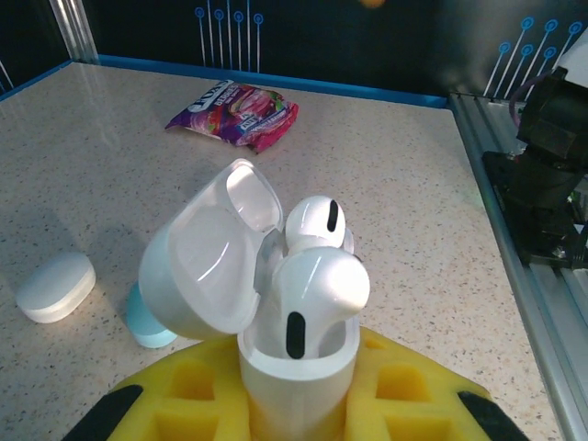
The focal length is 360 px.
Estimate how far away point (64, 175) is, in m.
0.419
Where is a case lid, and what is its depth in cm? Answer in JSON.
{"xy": [207, 271], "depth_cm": 5.8}
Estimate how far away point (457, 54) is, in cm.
61.5
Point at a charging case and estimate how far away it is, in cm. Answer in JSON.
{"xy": [296, 381], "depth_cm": 5.3}
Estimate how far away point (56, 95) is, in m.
0.572
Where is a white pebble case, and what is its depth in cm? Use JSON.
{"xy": [55, 287], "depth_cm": 27.6}
